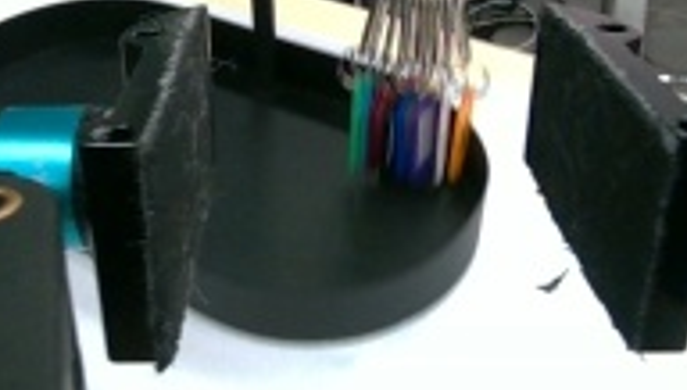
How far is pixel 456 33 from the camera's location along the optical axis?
12.07 inches

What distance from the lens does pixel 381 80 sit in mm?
324

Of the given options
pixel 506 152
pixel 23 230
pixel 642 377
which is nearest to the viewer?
pixel 23 230

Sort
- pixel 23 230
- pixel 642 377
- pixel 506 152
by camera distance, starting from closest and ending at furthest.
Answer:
pixel 23 230
pixel 642 377
pixel 506 152

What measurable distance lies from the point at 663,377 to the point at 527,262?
0.221ft

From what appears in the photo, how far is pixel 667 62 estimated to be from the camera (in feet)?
5.375

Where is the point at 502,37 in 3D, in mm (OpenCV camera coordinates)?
(351, -350, 1706)

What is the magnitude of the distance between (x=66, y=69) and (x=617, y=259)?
406 millimetres

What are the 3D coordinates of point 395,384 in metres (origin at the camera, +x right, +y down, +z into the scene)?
(0.018, 0.068, 0.291)

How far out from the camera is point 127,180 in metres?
0.080

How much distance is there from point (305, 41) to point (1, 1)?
0.211 metres

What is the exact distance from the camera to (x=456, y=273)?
1.045 feet

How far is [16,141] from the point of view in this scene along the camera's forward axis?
84 mm

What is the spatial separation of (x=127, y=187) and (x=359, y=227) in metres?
0.269

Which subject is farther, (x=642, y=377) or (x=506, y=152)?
(x=506, y=152)

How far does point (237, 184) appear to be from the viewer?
36.8 centimetres

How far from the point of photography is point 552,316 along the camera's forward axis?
1.031 feet

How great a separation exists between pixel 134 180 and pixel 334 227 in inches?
10.58

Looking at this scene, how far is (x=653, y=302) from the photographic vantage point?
0.086 meters

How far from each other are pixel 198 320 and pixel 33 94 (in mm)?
190

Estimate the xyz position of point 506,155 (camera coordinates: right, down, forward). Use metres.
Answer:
(0.080, -0.020, 0.390)

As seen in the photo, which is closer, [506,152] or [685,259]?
[685,259]
